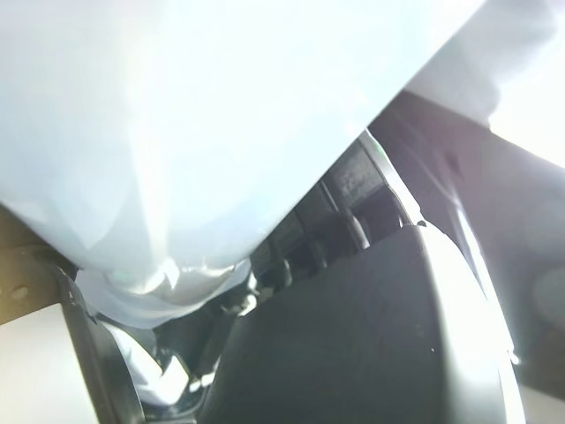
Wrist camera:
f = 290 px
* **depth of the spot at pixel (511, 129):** 0.391 m
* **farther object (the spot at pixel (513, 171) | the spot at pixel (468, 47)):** The spot at pixel (513, 171)
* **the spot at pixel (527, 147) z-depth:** 0.394 m
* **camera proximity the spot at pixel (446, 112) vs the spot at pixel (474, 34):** The spot at pixel (474, 34)
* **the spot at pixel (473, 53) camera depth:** 0.337 m
